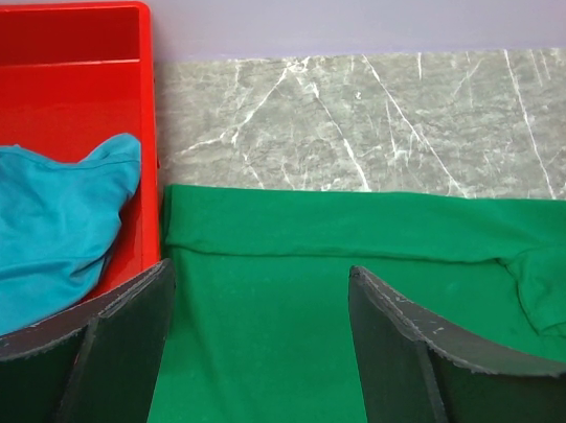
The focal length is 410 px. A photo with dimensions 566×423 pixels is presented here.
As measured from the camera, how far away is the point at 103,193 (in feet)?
1.345

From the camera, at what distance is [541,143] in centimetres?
55.7

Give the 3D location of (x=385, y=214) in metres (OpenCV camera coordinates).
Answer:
(0.115, 0.004, 0.463)

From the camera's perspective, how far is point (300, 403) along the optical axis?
0.349m

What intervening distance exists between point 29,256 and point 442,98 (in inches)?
21.54

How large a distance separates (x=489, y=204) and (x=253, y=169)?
0.281 meters

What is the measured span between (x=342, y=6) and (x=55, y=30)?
37.6 cm

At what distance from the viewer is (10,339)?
0.256ft

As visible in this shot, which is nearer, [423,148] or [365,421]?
[365,421]

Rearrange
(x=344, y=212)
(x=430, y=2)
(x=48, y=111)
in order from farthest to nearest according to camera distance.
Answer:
1. (x=430, y=2)
2. (x=48, y=111)
3. (x=344, y=212)

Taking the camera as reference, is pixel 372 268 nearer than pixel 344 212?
Yes

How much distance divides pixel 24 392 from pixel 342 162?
0.468 m

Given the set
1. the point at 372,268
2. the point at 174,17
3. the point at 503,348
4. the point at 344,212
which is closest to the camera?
the point at 503,348

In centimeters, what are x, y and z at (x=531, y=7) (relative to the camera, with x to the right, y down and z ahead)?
(37.2, -30.4, 62.1)

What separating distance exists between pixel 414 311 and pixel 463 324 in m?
0.350

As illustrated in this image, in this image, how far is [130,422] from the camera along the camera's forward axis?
10.5 cm

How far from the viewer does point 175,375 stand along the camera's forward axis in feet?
1.150

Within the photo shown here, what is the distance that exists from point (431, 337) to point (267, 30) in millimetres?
570

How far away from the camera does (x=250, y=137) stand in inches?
20.33

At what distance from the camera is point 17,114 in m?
0.497

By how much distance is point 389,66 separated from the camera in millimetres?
618

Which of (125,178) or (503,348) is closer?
(503,348)

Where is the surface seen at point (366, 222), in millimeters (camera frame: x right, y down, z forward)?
(92, 13, 455)
